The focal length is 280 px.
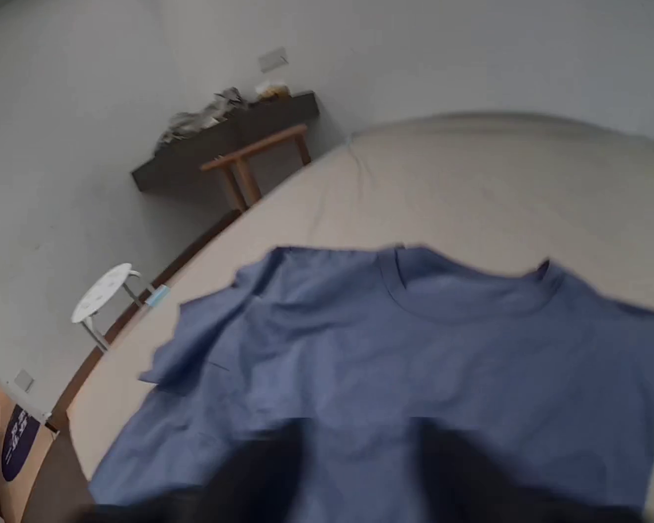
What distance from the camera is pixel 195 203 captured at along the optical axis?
5.995 ft

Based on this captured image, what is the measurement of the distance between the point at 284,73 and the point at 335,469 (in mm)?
1643

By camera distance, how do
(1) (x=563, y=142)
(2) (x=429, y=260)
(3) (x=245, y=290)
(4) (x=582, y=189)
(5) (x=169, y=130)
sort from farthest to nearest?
(5) (x=169, y=130)
(1) (x=563, y=142)
(4) (x=582, y=189)
(3) (x=245, y=290)
(2) (x=429, y=260)

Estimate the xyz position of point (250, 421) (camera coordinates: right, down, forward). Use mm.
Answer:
(-65, 126, 198)

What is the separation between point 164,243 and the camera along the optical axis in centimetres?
166.8

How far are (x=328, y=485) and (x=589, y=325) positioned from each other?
10.08 inches

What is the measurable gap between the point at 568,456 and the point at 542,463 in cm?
2.2

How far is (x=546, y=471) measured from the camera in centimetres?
10.6

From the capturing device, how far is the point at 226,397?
0.219 metres

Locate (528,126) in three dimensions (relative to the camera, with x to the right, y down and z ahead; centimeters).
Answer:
(69.3, -51.8, 76.0)

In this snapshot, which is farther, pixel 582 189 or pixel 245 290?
pixel 582 189

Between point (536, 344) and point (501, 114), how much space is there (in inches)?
45.98

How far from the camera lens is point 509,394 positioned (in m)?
0.158

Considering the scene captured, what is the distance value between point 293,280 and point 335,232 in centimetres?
16.1

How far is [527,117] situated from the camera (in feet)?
2.792

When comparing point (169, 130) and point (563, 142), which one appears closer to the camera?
point (563, 142)

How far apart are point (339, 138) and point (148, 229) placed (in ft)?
4.146

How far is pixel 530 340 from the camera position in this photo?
184mm

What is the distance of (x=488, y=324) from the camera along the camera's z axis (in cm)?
20.9

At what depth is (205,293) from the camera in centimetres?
42.5

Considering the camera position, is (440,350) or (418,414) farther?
(440,350)

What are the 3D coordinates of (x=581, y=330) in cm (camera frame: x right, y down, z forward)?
(22.1, 5.3, 17.1)

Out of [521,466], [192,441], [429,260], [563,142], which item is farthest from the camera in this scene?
[563,142]
